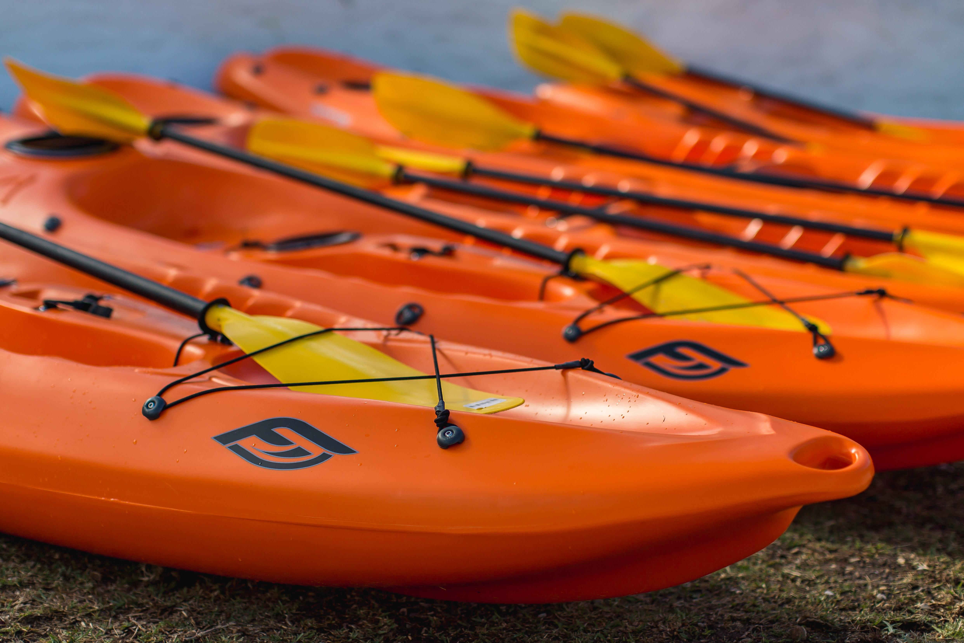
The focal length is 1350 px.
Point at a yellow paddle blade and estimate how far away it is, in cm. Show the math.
Location: (340, 363)
Endpoints: (207, 323), (522, 401)
Apparent size = √((522 - 207)² + (401 - 323)²) = 325 px
Real size ≈ 43.4 cm
Distance = focal length · real size / apparent size = 1350 · 43.4 / 325 = 180.3 cm
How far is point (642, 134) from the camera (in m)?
3.313
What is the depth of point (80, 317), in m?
1.965
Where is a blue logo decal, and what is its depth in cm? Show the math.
Location: (291, 447)
Endpoints: (214, 439), (357, 451)
Apparent size = √((357 - 214)² + (451 - 439)²) = 144 px
Real size ≈ 17.7 cm
Distance = focal length · real size / apparent size = 1350 · 17.7 / 144 = 165.9 cm
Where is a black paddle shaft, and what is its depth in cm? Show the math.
Location: (633, 223)
Endpoints: (402, 176), (845, 261)
Apparent size = √((845 - 402)² + (261 - 176)²) = 451 px
Real size ≈ 83.8 cm
Distance = focal length · real size / apparent size = 1350 · 83.8 / 451 = 250.8 cm
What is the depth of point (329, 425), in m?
1.675
